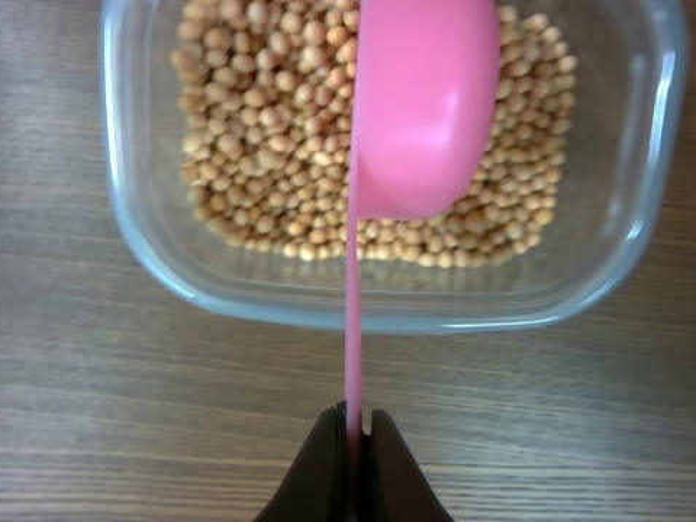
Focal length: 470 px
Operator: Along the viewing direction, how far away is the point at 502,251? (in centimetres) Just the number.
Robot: 17.6
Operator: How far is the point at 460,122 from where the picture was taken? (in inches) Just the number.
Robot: 4.1
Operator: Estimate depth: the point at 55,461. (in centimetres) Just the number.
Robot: 23.3
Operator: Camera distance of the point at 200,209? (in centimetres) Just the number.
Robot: 16.1
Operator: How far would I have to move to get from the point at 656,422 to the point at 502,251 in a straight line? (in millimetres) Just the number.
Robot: 151
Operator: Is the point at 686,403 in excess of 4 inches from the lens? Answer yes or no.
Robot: Yes.
